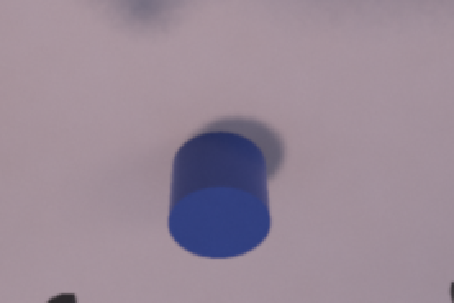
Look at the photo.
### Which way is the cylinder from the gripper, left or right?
left

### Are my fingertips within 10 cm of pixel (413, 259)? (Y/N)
N

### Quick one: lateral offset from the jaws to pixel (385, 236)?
right 5.3 cm

